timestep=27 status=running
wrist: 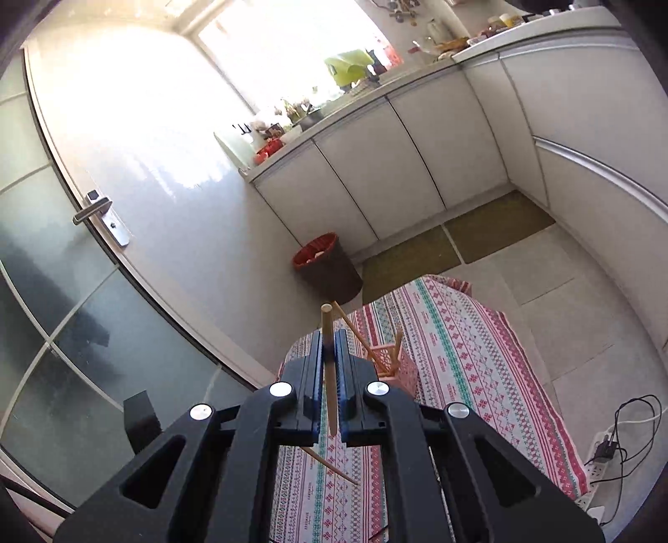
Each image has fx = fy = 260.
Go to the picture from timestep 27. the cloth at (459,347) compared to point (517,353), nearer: point (517,353)
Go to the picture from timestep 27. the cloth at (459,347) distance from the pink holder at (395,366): 16.7 centimetres
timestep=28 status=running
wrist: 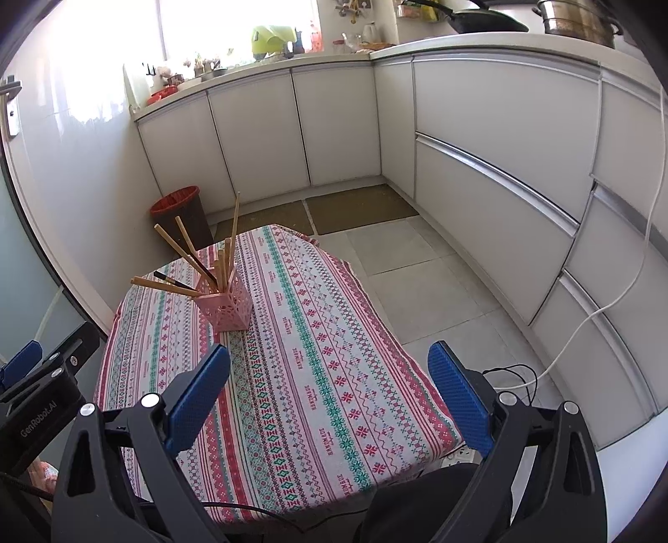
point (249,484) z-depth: 24.7 centimetres
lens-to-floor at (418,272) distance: 88.3 centimetres
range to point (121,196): 75.7 centimetres
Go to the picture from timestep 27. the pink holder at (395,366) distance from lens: 41.5 centimetres
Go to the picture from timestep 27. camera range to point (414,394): 45.0 centimetres
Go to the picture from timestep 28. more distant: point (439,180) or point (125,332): point (439,180)
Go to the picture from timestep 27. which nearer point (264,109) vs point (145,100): point (145,100)
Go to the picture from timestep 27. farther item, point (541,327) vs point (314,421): point (541,327)
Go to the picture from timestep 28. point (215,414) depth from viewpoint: 33.0 centimetres
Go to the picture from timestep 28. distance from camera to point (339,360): 38.6 centimetres
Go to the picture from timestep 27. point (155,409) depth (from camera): 41.2 centimetres
